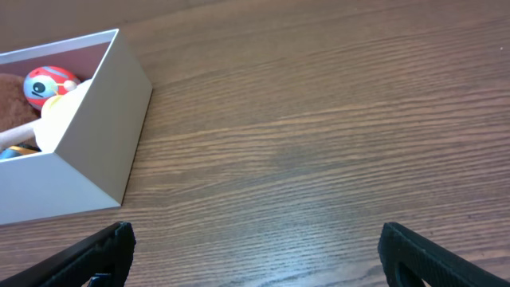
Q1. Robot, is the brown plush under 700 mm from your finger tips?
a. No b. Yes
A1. b

